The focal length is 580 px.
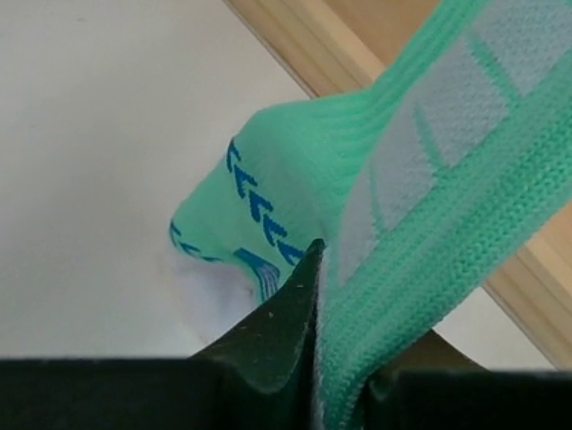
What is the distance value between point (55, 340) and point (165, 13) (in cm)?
20.6

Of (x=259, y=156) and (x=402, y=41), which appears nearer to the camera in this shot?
(x=259, y=156)

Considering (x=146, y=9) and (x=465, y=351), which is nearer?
(x=465, y=351)

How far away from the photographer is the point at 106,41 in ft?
1.126

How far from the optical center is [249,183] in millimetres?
181

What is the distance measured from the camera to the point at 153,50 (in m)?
0.350

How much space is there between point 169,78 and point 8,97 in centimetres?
8.5

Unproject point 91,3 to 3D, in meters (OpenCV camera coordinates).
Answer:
(-0.116, -0.127, 0.350)

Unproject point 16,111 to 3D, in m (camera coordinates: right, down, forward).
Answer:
(-0.138, -0.054, 0.309)

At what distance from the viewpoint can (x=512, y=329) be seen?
35.0cm

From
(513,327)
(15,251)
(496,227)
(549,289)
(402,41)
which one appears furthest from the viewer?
(402,41)

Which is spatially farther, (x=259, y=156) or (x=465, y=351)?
(x=465, y=351)

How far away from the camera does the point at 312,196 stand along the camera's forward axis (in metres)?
0.145

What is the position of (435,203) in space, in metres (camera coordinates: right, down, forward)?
(0.020, -0.001, 0.076)

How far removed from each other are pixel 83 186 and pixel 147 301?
68 millimetres

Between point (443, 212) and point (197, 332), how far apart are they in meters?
0.234

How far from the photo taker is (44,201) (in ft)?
0.968

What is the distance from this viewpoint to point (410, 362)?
0.075 metres

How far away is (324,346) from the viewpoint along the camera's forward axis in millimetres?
85

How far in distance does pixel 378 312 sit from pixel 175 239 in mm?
231

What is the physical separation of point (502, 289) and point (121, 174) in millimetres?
231

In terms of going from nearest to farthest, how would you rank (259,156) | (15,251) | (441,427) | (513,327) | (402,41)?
(441,427) → (259,156) → (15,251) → (513,327) → (402,41)

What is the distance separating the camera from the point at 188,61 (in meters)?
0.356
